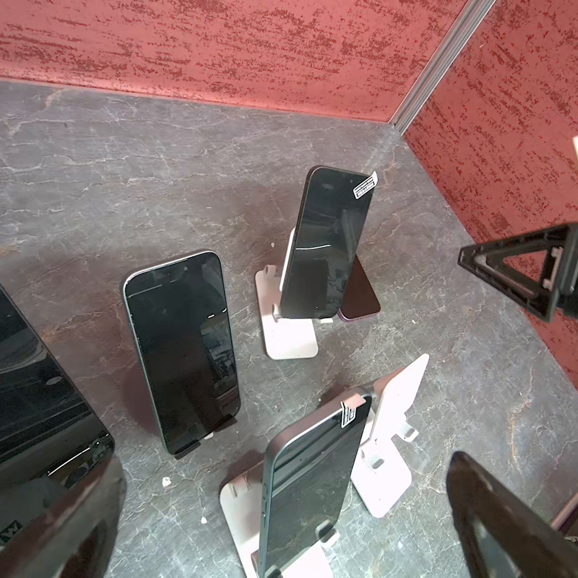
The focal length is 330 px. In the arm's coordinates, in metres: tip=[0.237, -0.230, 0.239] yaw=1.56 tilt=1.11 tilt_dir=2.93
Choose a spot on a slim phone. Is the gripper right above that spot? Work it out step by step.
Slim phone: at (310, 454)
Going straight down, the gripper lands at: (184, 507)
Gap right in the picture ≈ 0.043 m
Gap up in the picture ≈ 0.016 m
Picture right, in the arm's axes = (cos(yaw), sin(yaw)) = (cos(1.56), sin(1.56)) = (0.011, 1.000)
Picture up, in the arm's axes = (-sin(yaw), cos(yaw)) = (-1.000, 0.011)
Move = gap right × picture right + gap up × picture up = 0.043 × (0.011, 1.000) + 0.016 × (-1.000, 0.011) = (-0.016, 0.043) m
New position = tip + move = (0.237, -0.230) + (-0.016, 0.043) = (0.221, -0.187) m
Length of the move = √((-0.016)² + 0.043²) = 0.046 m
Lined up (within 0.02 m)? 0.046 ≥ 0.02, so no
